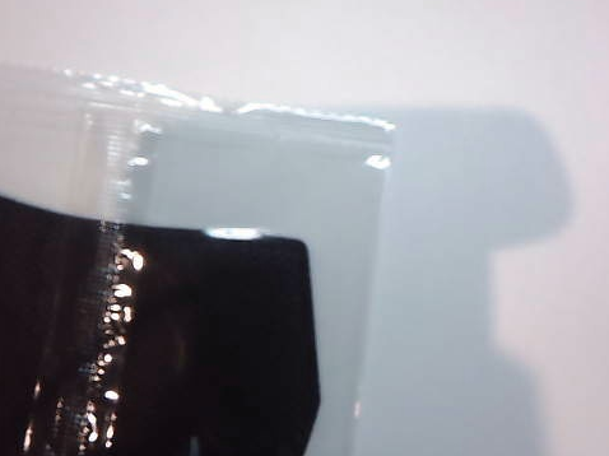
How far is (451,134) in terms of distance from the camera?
0.341ft

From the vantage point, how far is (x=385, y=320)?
0.101m

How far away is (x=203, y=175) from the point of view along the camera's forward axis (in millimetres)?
106

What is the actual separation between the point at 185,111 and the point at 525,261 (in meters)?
0.066

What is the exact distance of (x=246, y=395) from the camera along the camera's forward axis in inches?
3.95

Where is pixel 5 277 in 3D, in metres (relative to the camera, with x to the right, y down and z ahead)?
(-0.054, 0.009, 0.104)

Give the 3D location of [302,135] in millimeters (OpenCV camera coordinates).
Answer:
(0, -17, 105)

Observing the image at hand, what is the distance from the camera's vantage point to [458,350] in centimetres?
10.0

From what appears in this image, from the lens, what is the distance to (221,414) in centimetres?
10.0

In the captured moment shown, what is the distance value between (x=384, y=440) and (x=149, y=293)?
0.158 ft

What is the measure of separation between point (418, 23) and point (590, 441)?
0.254 ft

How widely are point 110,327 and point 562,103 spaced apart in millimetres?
89

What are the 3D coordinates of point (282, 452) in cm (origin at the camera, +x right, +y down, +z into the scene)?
(-0.4, 3.8, 9.9)

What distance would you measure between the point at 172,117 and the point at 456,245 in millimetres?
56

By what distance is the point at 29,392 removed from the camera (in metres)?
0.101

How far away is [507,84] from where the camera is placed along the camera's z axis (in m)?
0.104

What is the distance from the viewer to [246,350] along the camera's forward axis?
10.2 cm
